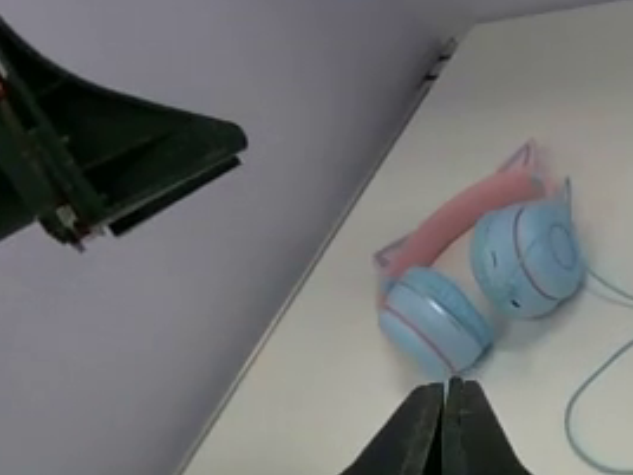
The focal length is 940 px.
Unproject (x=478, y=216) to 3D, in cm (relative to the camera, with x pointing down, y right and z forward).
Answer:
(-1.8, 13.5, 77.0)

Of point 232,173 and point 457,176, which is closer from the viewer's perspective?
point 457,176

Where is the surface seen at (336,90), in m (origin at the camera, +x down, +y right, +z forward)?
(-0.153, 0.024, 1.002)

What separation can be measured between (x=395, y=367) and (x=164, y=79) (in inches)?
14.00

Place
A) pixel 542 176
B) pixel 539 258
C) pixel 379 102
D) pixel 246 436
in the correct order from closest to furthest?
pixel 539 258 → pixel 542 176 → pixel 246 436 → pixel 379 102

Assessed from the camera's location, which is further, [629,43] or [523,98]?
[523,98]

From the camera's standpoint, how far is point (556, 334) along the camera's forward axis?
63.3cm

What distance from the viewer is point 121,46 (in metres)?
0.874

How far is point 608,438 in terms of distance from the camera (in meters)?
0.547

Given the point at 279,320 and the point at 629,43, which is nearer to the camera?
the point at 629,43

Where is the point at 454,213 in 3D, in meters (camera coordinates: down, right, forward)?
(-0.020, 0.116, 0.776)

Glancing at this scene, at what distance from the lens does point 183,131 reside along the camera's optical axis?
1.495 feet

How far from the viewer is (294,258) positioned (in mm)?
976

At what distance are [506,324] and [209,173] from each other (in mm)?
291

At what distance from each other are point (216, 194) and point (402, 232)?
0.195m

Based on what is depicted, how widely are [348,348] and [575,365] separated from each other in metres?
0.234

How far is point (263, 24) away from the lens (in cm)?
95.2

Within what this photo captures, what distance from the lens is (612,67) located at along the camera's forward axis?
78.9 cm

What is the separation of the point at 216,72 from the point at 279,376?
0.985 ft

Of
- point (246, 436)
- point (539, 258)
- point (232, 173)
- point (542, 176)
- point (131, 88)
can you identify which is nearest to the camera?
point (539, 258)

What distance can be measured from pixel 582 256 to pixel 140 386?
44.6 centimetres

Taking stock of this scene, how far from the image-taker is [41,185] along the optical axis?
17.15 inches

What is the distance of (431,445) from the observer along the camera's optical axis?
112mm
